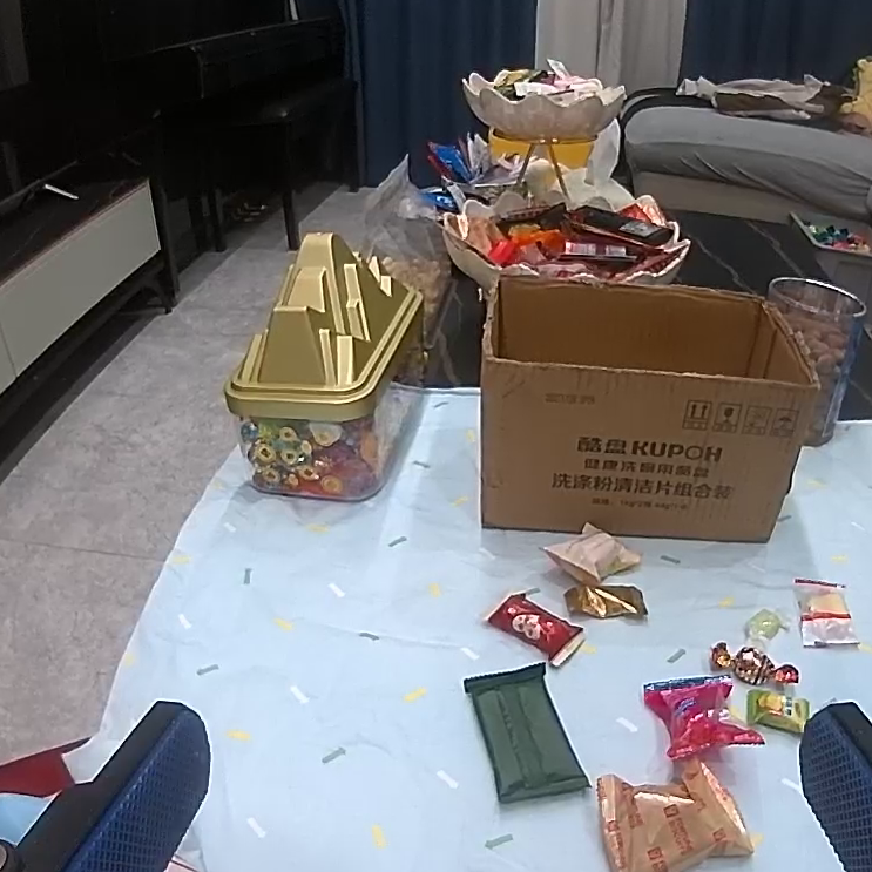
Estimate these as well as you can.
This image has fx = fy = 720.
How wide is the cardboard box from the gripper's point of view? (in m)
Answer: 0.228 m
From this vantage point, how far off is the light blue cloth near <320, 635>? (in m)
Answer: 0.477 m
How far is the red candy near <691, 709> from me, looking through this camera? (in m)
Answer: 0.401 m
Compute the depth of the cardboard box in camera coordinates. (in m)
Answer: 0.480 m
